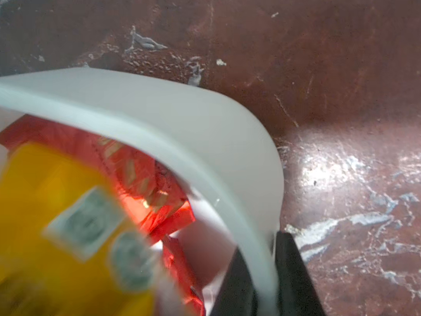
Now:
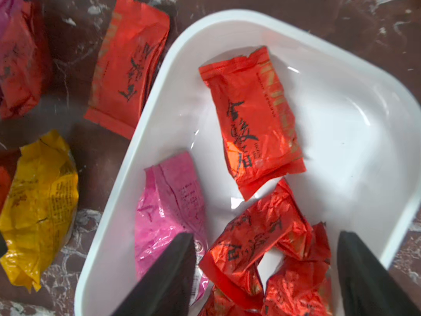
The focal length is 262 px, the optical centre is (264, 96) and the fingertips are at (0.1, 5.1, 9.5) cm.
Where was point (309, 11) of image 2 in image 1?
[120, 0]
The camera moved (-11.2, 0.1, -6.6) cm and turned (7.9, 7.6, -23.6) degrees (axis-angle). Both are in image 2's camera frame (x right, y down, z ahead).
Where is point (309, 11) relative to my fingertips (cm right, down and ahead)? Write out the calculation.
In image 1: (120, 0)
Lens distortion: small
Without the rotation = (120, 0) rotated by (-7.9, -7.6, 23.6) degrees = (128, -24)
Parallax in x = 128 - 309 = -181 px
Pixels from centre = 128 - 264 = -136 px
Depth = (focal length * move right - pixels from centre * move ahead) / parallax = (262 * (-11.2) - (-136) * (-6.6)) / (-181) = (-2934.4 - 897.6) / (-181) = -3832 / (-181) = 21.2 cm
Right of the camera: about 3.7 cm
Down from the camera: about -6.4 cm
From the fingertips = (right, down, depth) - fingertips = (3.7, -6.4, 21.2) - (0.1, 5.1, 9.5) = (3.6, -11.5, 11.7) cm
Between the fingers? no
